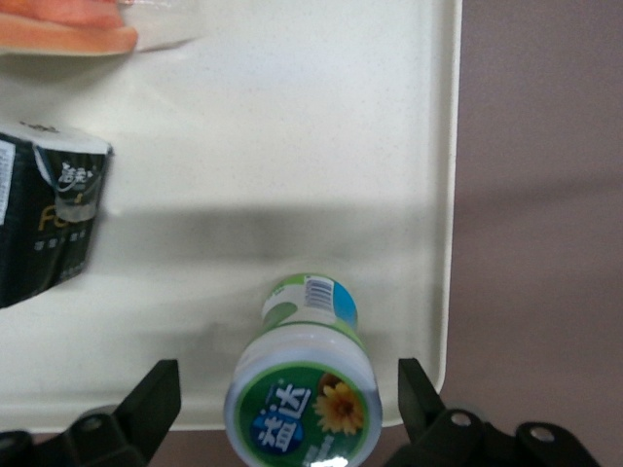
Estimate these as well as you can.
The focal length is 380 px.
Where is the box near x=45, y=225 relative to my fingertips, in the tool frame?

10 cm to the left / 6 cm up / 1 cm forward.

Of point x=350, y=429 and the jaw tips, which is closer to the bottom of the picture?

Point x=350, y=429.

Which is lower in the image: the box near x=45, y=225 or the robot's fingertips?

The robot's fingertips.

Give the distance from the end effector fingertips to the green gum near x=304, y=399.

Roughly 3 cm.

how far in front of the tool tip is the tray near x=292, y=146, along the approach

Roughly 4 cm.

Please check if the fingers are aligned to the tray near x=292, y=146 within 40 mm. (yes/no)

No.

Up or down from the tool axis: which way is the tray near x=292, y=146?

Up.

